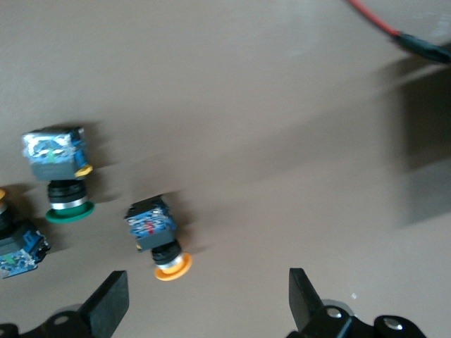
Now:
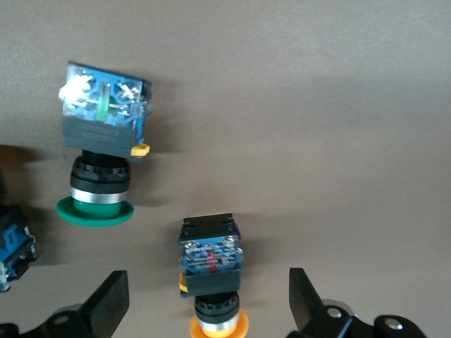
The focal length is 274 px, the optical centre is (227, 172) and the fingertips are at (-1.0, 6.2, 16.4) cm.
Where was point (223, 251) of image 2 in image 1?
[153, 219]
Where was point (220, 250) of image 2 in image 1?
[151, 219]
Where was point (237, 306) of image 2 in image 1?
[177, 251]
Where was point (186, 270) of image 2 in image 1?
[135, 235]
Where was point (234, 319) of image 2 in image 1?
[178, 259]
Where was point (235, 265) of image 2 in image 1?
[164, 226]
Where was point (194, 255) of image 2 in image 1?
[136, 225]
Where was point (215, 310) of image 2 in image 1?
[162, 256]
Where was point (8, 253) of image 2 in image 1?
[30, 247]
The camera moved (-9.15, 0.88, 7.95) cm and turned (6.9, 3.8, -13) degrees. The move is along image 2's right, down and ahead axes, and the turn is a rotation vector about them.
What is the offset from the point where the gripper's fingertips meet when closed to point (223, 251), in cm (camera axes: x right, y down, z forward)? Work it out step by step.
Match in image 1: (153, 219)
Lens distortion: small
Corrected for the turn = (153, 219) rotated by (-6.9, -3.8, 13) degrees = (118, 234)
Shift in x = 118 − 223 = -105 px
Pixels from centre = 118 − 227 = -109 px
Depth = (focal length × move right − pixels from centre × move ahead) / shift = (274 × (-9.15) − (-109) × 7.95) / (-105) = (-2507.1 − (-866.55)) / (-105) = -1640.55 / (-105) = 15.6 cm
Right of the camera = (x − centre x) × depth / focal length = (223 − 227) × 15.6 / 274 = -0.2 cm
Down from the camera = (y − centre y) × depth / focal length = (251 − 172) × 15.6 / 274 = 4.5 cm
Offset = (right, down, depth) − fingertips = (-0.2, 4.5, 15.6) − (-1.0, 6.2, 16.4) = (0.8, -1.7, -0.8) cm
Would the fingertips close on that exact spot? maybe
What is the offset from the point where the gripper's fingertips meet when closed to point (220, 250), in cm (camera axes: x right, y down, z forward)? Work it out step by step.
Match in image 1: (151, 219)
Lens distortion: small
Corrected for the turn = (151, 219) rotated by (-6.9, -3.8, 13) degrees = (116, 233)
Shift in x = 116 − 220 = -104 px
Pixels from centre = 116 − 227 = -111 px
Depth = (focal length × move right − pixels from centre × move ahead) / shift = (274 × (-9.15) − (-111) × 7.95) / (-104) = (-2507.1 − (-882.45)) / (-104) = -1624.65 / (-104) = 15.6 cm
Right of the camera = (x − centre x) × depth / focal length = (220 − 227) × 15.6 / 274 = -0.4 cm
Down from the camera = (y − centre y) × depth / focal length = (250 − 172) × 15.6 / 274 = 4.4 cm
Offset = (right, down, depth) − fingertips = (-0.4, 4.4, 15.6) − (-1.0, 6.2, 16.4) = (0.6, -1.8, -0.8) cm
Would the fingertips close on that exact spot? maybe
